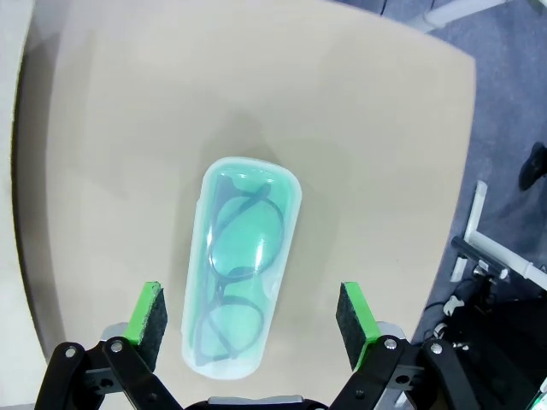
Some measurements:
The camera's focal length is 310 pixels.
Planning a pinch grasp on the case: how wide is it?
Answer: 63 mm
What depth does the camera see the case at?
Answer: 195 mm
